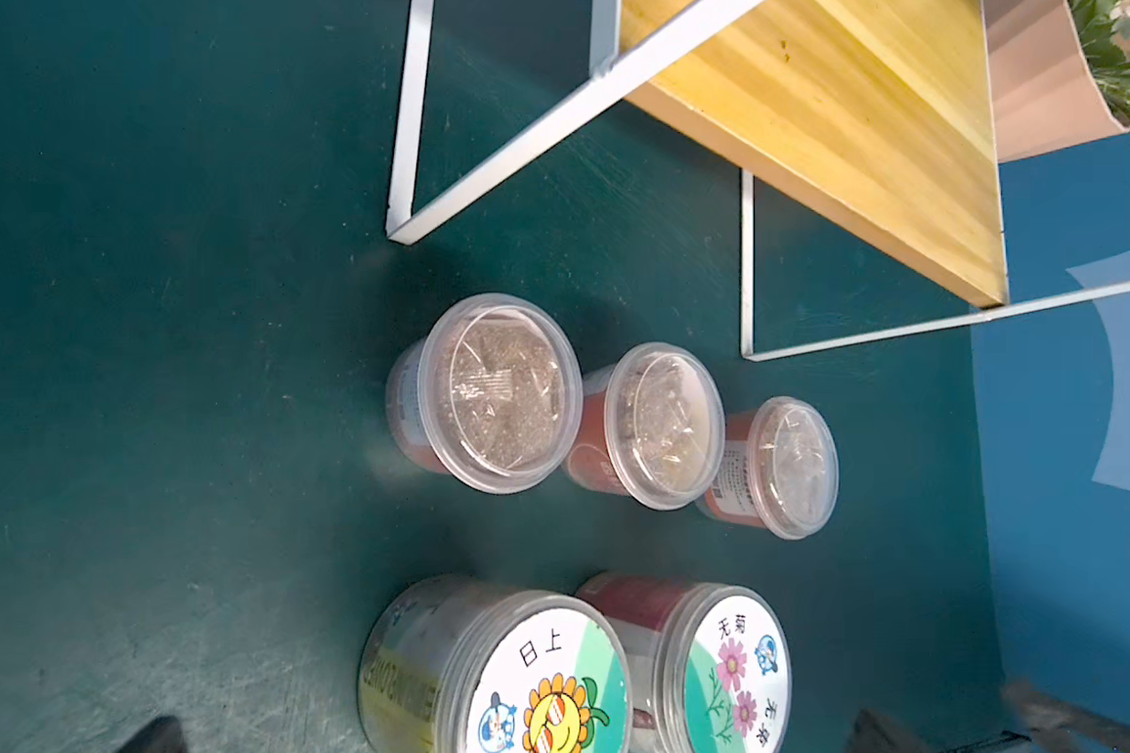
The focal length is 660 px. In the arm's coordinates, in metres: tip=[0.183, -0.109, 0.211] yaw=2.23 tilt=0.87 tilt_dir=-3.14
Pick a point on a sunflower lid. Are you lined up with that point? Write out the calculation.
Sunflower lid: pixel (545, 733)
Where the gripper would land if it went straight down: (215, 565)
Gap right in the image ~ 0.095 m
Gap up in the image ~ -0.052 m
Image right, in the arm's axes = (cos(yaw), sin(yaw)) = (cos(2.23), sin(2.23)) = (-0.612, 0.790)
Image up, in the arm's axes = (-sin(yaw), cos(yaw)) = (-0.790, -0.612)
Move = gap right * image right + gap up * image up = 0.095 * (-0.612, 0.790) + (-0.052) * (-0.790, -0.612) = (-0.017, 0.107) m
Goal = tip + move = (0.183, -0.109) + (-0.017, 0.107) = (0.166, -0.002) m
Distance to move = sqrt((-0.017)**2 + 0.107**2) = 0.108 m
Lined up (within 0.02 m)? 0.108 >= 0.02, so no
